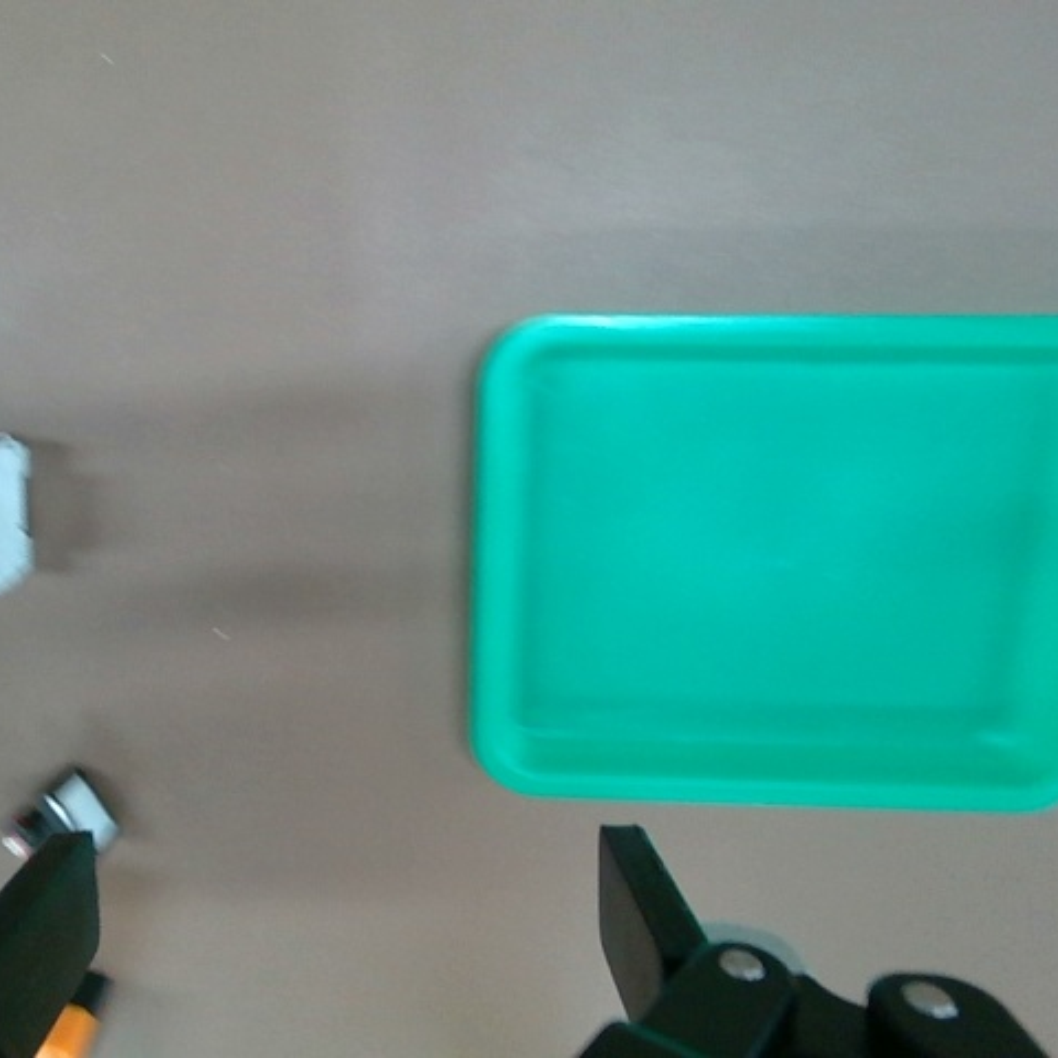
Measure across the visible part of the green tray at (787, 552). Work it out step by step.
True span ~ 26.1 cm
Opposite edges: (787, 318), (787, 803)
Span in the image = 803 - 318 = 485 px
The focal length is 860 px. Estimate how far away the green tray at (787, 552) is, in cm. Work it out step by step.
Depth = focal length * true span / span in the image = 860 * 26.1 / 485 = 46.3 cm
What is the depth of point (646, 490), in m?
0.459
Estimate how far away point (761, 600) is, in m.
0.470
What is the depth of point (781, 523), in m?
0.458
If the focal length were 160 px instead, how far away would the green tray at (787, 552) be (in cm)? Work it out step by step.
Depth = focal length * true span / span in the image = 160 * 26.1 / 485 = 8.6 cm
